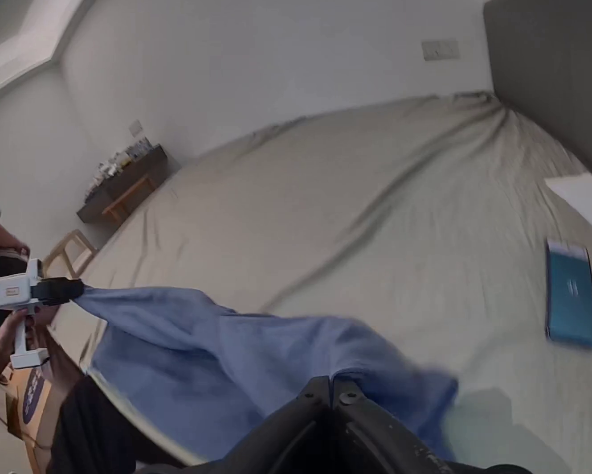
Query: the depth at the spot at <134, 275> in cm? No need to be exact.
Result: 66 centimeters
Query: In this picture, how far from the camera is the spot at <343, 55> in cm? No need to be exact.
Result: 107 centimeters
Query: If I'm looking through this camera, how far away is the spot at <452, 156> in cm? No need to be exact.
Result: 50 centimeters
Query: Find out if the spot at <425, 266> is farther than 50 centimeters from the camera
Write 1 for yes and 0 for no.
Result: 0
